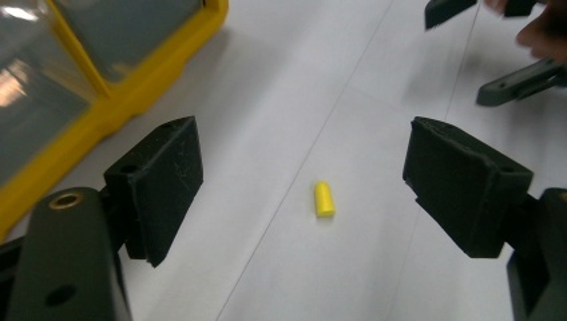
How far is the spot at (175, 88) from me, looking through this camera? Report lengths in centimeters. 24.1
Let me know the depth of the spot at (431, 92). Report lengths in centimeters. 27.1
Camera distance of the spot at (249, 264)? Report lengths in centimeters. 18.3
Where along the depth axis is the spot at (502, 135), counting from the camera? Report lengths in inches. 10.1
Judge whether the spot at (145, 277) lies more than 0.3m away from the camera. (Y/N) N
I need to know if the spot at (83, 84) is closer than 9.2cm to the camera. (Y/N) N
